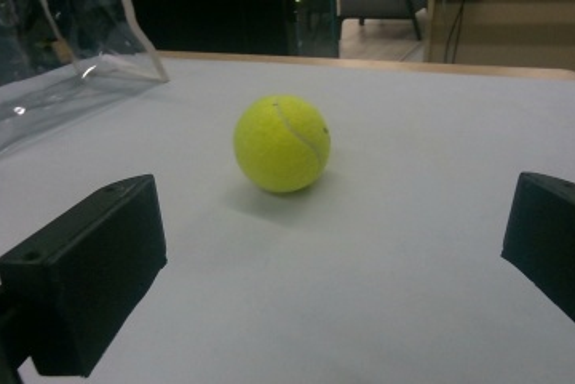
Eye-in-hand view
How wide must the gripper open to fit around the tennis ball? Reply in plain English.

Roughly 6.1 cm.

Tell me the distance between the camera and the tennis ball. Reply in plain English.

20.7 cm or so.

